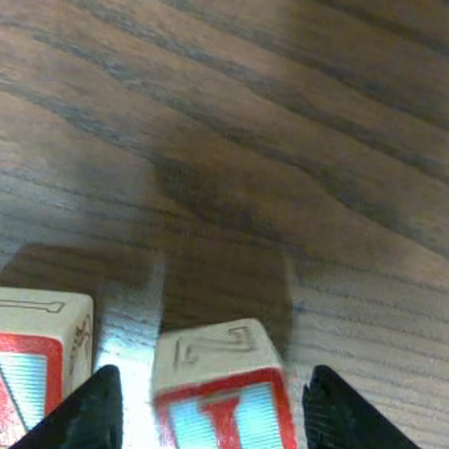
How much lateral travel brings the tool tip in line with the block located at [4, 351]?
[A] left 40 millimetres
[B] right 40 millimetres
A
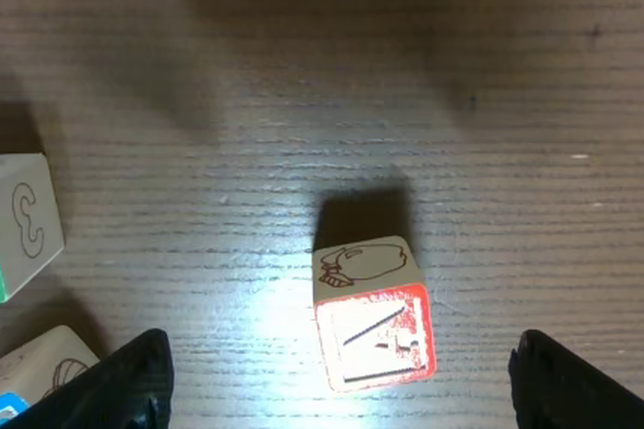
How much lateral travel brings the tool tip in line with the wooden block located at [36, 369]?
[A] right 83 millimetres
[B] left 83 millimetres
B
